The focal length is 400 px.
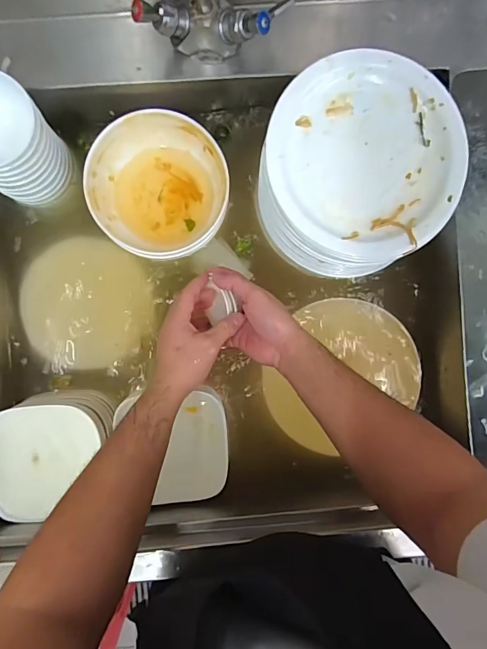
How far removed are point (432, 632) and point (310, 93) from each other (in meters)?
0.490

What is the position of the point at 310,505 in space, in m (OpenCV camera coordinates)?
(0.085, 0.231, 0.513)

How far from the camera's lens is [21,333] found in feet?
1.937

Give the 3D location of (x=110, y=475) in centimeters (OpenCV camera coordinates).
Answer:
(-12.1, 13.7, 36.6)

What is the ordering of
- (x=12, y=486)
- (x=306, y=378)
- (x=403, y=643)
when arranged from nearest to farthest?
(x=403, y=643) < (x=306, y=378) < (x=12, y=486)

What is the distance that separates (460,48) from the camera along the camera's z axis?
1.678 feet

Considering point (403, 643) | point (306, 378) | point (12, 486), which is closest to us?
point (403, 643)

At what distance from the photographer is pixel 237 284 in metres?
0.484

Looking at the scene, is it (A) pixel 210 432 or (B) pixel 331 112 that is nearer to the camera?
(B) pixel 331 112

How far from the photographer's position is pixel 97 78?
50.3 cm

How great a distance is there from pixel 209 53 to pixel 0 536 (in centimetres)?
64.6

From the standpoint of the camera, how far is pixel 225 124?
565mm

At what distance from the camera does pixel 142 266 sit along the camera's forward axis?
1.853 feet

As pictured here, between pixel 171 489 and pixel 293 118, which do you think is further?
pixel 171 489

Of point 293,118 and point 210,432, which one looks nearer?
point 293,118

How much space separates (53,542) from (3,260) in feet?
1.380

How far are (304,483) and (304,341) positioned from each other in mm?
202

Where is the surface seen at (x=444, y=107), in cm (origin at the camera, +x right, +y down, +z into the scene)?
(23.0, -24.8, 45.9)

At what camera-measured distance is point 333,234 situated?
0.461 m

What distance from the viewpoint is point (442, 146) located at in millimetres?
466

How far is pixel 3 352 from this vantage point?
0.554m

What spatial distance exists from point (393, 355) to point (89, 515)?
17.34 inches

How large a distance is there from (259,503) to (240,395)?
143 mm
